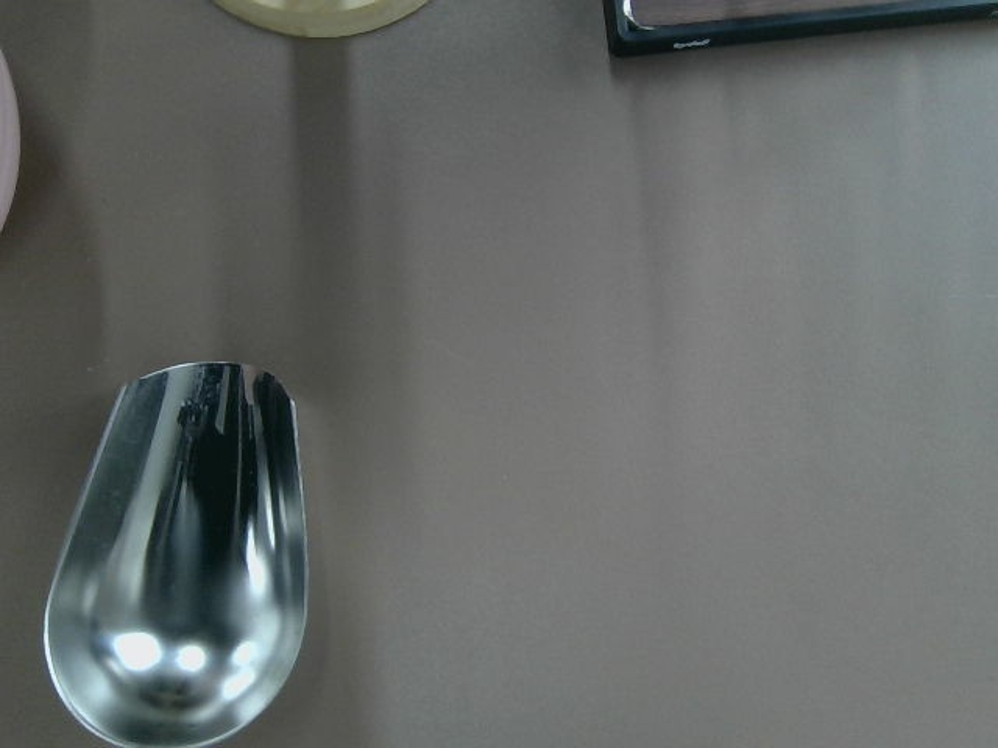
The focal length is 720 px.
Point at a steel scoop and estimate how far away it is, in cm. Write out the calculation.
Position in the image: (180, 546)
Opposite edges: (60, 554), (306, 554)
Apparent size = 306 - 60 = 246 px
Physical size ≈ 9.1 cm
Distance from the camera = focal length · physical size / apparent size = 720 · 9.1 / 246 = 26.6 cm
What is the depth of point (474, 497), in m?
0.32
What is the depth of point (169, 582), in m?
0.28
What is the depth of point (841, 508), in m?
0.32
